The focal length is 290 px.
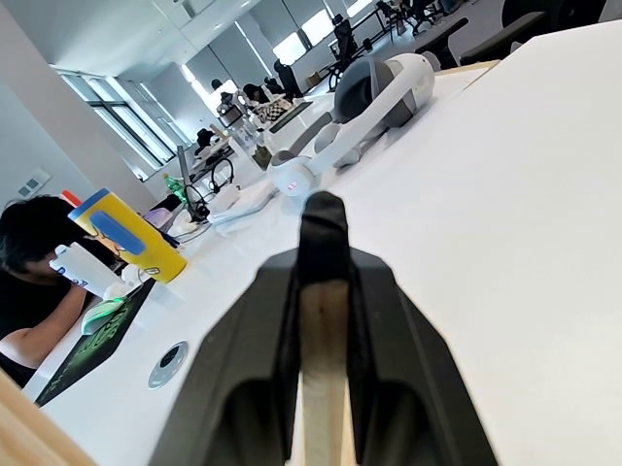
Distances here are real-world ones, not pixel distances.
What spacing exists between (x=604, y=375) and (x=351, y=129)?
36.2 centimetres

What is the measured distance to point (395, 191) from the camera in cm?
33.2

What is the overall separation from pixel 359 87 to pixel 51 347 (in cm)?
104.3

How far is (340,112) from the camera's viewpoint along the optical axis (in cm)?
55.4

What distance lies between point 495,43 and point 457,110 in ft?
2.212

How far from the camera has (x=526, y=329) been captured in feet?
0.496

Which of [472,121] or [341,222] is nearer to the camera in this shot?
[341,222]

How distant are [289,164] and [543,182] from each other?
0.309 m

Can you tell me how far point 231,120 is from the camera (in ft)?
2.536

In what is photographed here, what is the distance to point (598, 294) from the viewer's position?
14.2 cm

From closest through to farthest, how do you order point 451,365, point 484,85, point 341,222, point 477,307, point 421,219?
point 451,365 → point 341,222 → point 477,307 → point 421,219 → point 484,85

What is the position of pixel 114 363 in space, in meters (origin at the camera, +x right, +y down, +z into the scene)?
(-0.319, 0.185, 0.465)

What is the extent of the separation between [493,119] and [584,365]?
0.907ft

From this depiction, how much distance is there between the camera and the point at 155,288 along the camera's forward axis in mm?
654

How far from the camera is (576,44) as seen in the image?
0.323 meters

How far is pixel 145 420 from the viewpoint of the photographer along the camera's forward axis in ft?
0.964

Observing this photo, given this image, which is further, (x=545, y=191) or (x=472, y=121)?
(x=472, y=121)

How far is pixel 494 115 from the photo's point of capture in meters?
0.322

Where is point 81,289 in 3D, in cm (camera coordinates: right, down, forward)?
(-76.9, 14.3, 96.5)

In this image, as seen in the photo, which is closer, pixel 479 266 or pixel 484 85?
pixel 479 266

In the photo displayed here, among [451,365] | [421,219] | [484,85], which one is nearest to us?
[451,365]

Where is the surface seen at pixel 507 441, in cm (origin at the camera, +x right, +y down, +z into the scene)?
(8.1, 8.3, 12.4)

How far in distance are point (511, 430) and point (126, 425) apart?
35.4 cm
